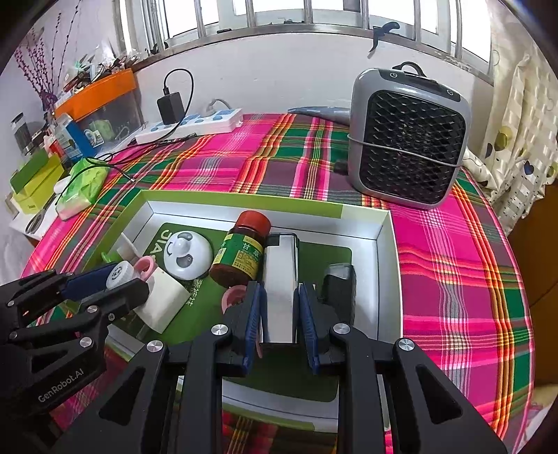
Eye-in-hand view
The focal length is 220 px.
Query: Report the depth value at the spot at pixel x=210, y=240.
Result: That's 18.3 cm.
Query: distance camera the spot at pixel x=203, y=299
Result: Approximately 14.7 cm.
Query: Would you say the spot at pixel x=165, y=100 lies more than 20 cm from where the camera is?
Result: yes
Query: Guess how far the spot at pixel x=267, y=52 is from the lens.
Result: Around 38.1 cm.
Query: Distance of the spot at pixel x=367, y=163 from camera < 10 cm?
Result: no
